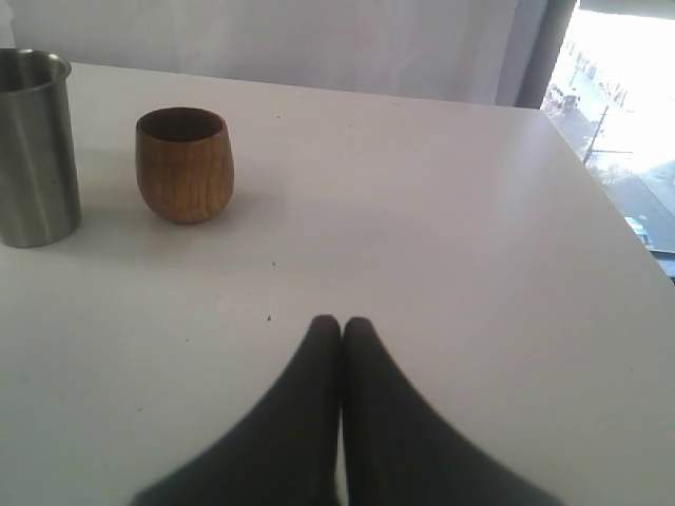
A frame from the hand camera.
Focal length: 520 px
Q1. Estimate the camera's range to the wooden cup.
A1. Depth: 0.411 m.

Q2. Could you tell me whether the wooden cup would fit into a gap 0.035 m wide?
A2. Nope

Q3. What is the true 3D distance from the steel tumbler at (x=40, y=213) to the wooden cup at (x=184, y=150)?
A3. Just about 0.115 m.

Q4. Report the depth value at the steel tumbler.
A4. Depth: 0.393 m.

